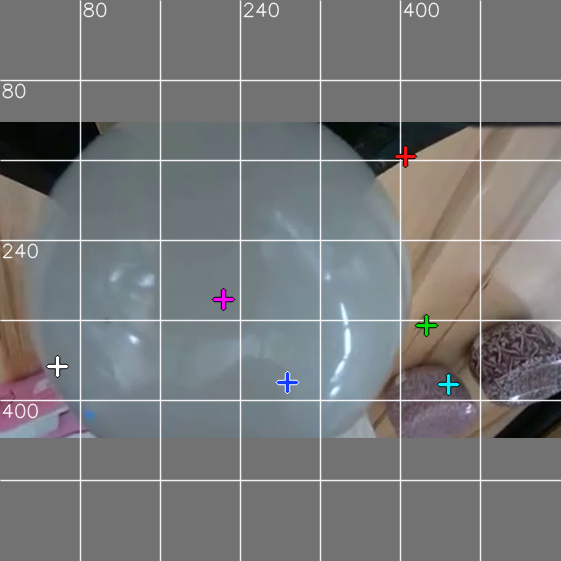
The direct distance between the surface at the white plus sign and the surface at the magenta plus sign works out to 1.2 in.
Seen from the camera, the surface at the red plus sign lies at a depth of 2.8 in.
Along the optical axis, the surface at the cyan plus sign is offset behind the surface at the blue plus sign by 9.4 in.
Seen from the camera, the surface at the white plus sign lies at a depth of 2.5 in.
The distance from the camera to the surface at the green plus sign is 11.4 in.
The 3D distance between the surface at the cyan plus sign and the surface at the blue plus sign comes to 10.8 in.
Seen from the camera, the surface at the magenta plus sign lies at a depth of 2.2 in.
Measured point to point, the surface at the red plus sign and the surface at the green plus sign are 9.4 in apart.
